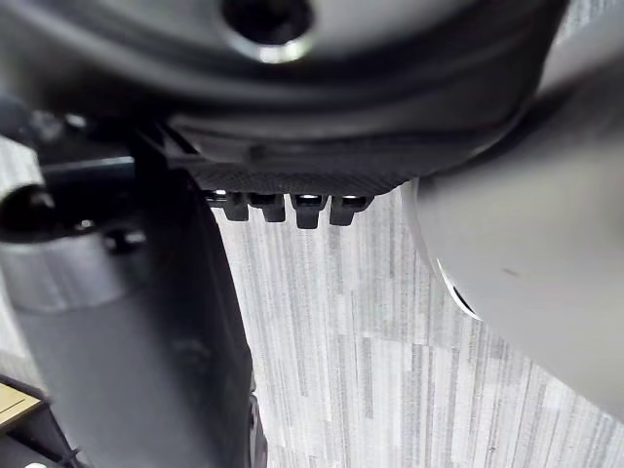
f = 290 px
(1) The surface at (396, 295) is how far from the camera in m?
Solution: ~0.703 m
(2) Length of the straight line joining the surface at (353, 148) and the surface at (190, 152) in m?
Solution: ~0.030 m
(3) Report the depth value at the surface at (219, 420). Report lengths in m.
Solution: ~0.068 m
(4) How far would I have to move to get from the surface at (214, 356) to the surface at (586, 39) in a straight line in m?
Solution: ~0.126 m
(5) Say which is nearer to the lens: the surface at (420, 287) or the surface at (214, 356).
Solution: the surface at (214, 356)
(6) Which is nearer to us in this shot, the surface at (586, 39) or the surface at (353, 148)?
Solution: the surface at (353, 148)
(7) Tell me the distance from the viewpoint to the surface at (190, 152). Report lengths in m.
Solution: ~0.055 m
